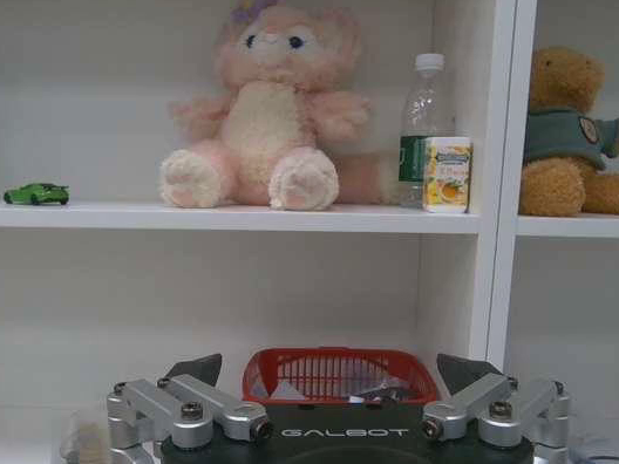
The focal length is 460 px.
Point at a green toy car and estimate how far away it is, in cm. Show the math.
Position in the image: (36, 193)
Opposite edges: (4, 194), (68, 194)
Span in the image = 68 - 4 = 64 px
Real span ≈ 7.7 cm
Depth = focal length × real span / span in the image = 460 × 7.7 / 64 = 55.3 cm
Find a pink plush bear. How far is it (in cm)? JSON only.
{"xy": [267, 110], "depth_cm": 55.4}
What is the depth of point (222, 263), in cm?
71.9
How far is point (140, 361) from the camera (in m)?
0.748
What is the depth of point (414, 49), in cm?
66.0
